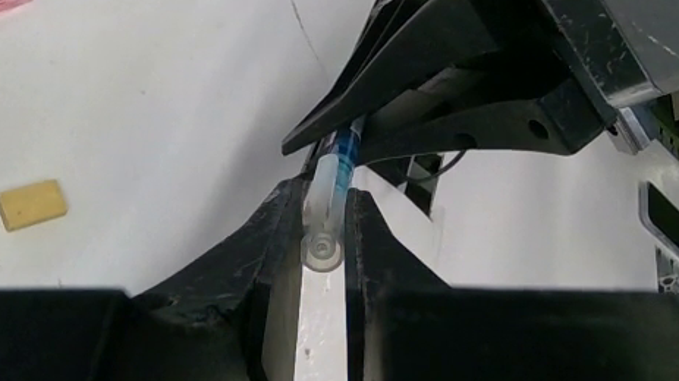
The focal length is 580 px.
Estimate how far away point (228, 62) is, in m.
0.474
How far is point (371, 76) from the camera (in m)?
0.194
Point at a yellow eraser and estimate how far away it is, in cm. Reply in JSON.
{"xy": [40, 202], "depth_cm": 33.7}
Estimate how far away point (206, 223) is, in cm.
40.6
